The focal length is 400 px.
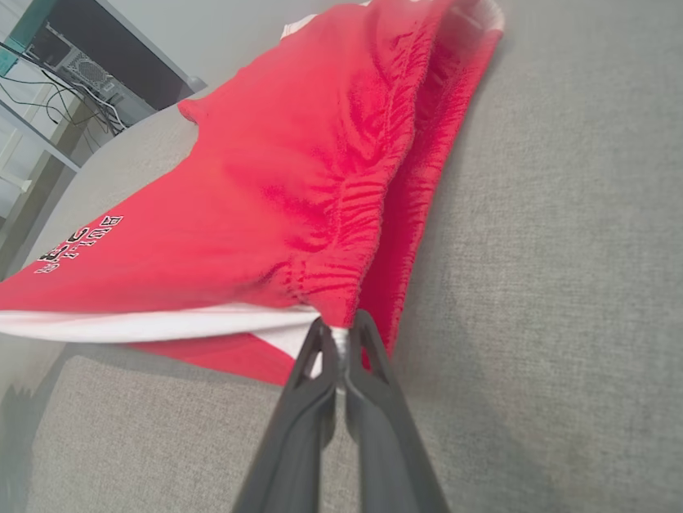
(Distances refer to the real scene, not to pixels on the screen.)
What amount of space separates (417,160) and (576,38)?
0.094 meters

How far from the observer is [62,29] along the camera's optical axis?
3.406 feet

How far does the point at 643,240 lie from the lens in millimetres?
130

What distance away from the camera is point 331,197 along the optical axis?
186mm

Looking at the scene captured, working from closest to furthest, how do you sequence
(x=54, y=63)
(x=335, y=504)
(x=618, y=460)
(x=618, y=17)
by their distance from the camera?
(x=618, y=460), (x=335, y=504), (x=618, y=17), (x=54, y=63)

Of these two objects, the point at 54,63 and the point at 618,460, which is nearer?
the point at 618,460

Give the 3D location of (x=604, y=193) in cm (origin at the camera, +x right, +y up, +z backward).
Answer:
(9.4, 2.3, -14.4)

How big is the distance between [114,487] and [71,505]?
0.170 feet

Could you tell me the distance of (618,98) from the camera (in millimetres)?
159

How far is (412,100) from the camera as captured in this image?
0.184m

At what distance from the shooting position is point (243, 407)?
19.4 cm

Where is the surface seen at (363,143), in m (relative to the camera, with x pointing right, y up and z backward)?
(0.010, 0.054, -0.192)

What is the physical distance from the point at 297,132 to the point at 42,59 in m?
1.202

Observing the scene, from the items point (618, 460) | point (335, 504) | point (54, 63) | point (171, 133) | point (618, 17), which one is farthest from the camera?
point (54, 63)

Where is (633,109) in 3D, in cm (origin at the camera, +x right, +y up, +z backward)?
(11.2, 5.6, -15.3)

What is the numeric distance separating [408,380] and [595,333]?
0.065m

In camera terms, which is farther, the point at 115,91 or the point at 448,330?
the point at 115,91

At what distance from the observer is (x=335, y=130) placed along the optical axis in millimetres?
209

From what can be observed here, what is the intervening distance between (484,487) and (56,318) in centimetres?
23.8

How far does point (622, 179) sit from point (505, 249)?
4.7 centimetres

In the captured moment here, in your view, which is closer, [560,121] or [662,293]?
[662,293]

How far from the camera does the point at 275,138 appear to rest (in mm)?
240

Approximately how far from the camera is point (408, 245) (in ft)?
0.557
